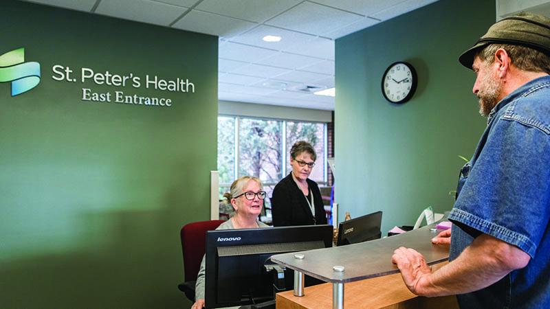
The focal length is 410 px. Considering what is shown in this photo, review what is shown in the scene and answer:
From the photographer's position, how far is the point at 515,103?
85 cm

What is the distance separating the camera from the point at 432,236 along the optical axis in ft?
4.68

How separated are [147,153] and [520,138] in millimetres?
3253

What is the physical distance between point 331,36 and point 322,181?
6.47 metres

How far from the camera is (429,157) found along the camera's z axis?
3.23 metres

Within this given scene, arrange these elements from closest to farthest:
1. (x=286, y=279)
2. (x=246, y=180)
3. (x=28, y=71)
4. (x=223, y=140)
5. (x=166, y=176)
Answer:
(x=286, y=279) < (x=246, y=180) < (x=28, y=71) < (x=166, y=176) < (x=223, y=140)

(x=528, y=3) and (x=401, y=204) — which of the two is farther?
(x=401, y=204)

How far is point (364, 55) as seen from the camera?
12.5 feet

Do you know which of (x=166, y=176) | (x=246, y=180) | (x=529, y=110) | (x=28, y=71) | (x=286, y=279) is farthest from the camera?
(x=166, y=176)

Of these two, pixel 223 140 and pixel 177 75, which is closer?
pixel 177 75

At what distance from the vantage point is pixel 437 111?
125 inches

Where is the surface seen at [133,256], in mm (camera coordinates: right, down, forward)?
(-1222, 878, 3541)

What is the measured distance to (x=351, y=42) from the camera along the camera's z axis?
155 inches

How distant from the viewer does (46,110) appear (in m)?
3.21

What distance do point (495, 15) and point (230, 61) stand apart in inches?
119

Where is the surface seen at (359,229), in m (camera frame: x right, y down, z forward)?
(0.37, 0.33, 1.81)

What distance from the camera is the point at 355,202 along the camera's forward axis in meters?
3.88

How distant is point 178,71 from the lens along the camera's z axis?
3805 mm

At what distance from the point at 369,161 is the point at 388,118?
43cm

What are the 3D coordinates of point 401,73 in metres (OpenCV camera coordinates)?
(1.06, -0.68, 3.45)

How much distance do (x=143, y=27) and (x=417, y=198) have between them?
9.03ft

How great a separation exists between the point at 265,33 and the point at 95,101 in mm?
1632
